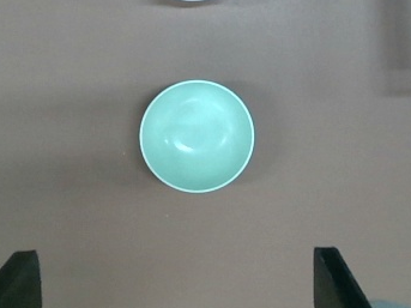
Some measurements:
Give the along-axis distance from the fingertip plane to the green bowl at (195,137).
About 17.0 inches
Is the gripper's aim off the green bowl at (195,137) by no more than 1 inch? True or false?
False
